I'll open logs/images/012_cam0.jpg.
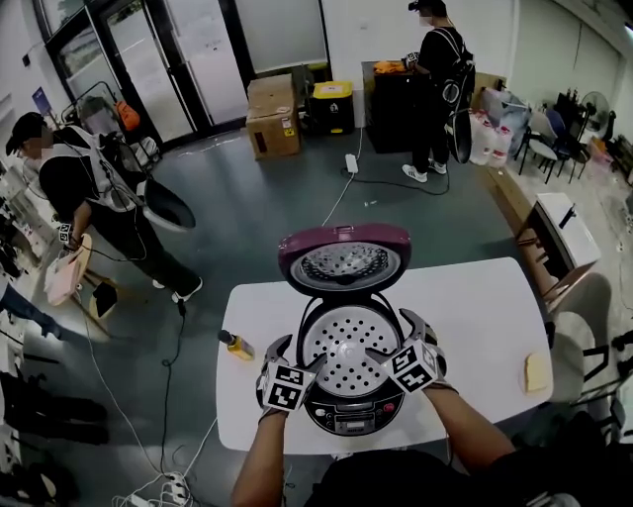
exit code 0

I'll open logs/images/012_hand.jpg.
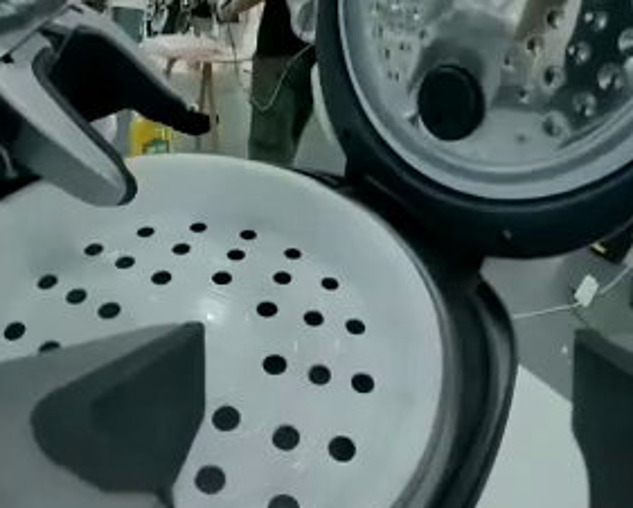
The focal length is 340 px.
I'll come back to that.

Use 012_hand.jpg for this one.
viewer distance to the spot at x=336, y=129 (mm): 242
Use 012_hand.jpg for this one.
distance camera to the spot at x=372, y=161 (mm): 221
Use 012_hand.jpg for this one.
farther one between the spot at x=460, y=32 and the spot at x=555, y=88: spot at x=460, y=32
